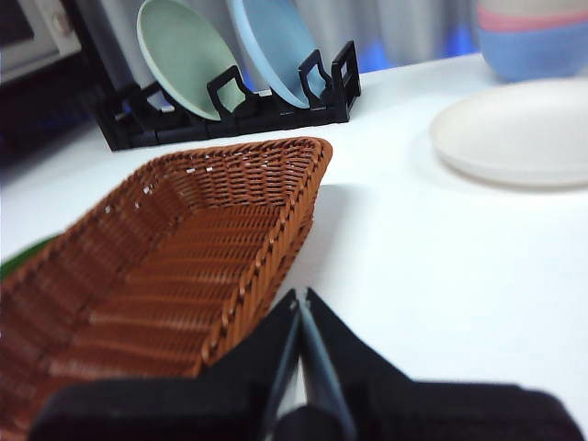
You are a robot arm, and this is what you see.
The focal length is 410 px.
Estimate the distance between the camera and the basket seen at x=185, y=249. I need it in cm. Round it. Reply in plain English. The depth at the basket seen at x=185, y=249 is 39 centimeters.
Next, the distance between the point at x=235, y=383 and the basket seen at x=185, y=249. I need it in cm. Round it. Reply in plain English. distance from the point at x=235, y=383 to the basket seen at x=185, y=249 is roughly 34 centimeters
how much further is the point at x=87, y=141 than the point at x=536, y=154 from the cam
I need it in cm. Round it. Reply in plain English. Relative to the camera, the point at x=87, y=141 is deeper than the point at x=536, y=154 by 45 centimeters.
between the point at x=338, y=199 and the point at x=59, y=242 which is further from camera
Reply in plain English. In terms of distance to the camera, between the point at x=338, y=199 and the point at x=59, y=242 the larger belongs to the point at x=338, y=199.
